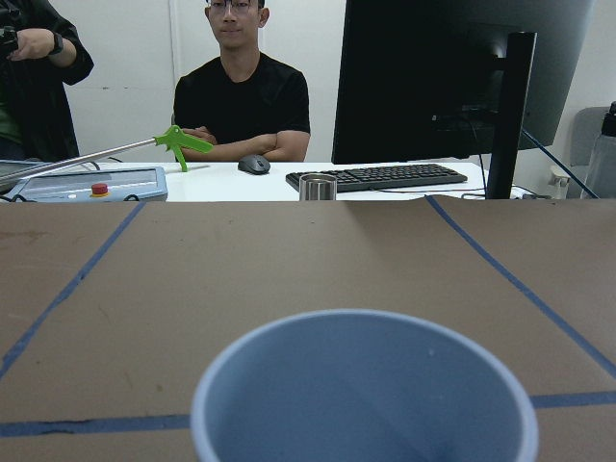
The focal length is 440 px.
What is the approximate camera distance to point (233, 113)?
56.77 inches

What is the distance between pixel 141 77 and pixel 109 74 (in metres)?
0.166

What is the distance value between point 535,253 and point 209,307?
347 millimetres

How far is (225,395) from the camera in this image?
5.76 inches

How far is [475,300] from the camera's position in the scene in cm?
38.0

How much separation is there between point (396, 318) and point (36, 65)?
1.737m

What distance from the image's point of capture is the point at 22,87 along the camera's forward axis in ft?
4.780

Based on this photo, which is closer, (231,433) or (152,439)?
(231,433)

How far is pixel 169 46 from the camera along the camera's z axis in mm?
2299

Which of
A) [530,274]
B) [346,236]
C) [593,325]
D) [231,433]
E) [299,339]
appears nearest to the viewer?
[231,433]

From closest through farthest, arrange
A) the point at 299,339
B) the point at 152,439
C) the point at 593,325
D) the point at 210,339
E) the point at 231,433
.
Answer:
the point at 231,433
the point at 299,339
the point at 152,439
the point at 210,339
the point at 593,325

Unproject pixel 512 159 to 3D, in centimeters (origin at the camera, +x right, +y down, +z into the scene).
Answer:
(33.1, -11.4, 72.4)

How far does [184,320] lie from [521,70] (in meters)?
0.620

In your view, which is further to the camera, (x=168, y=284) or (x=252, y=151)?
(x=252, y=151)

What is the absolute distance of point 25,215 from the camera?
556 mm

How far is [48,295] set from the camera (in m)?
0.372

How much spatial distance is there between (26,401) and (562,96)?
971 mm

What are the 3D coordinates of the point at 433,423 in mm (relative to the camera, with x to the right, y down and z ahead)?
(45, 71, 162)

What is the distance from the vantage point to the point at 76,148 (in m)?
1.695

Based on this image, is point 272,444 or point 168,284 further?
point 168,284

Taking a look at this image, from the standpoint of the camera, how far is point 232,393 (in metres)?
0.149

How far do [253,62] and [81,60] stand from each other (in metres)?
0.664

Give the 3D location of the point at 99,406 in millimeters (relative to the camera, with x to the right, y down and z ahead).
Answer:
(-121, 102, 256)
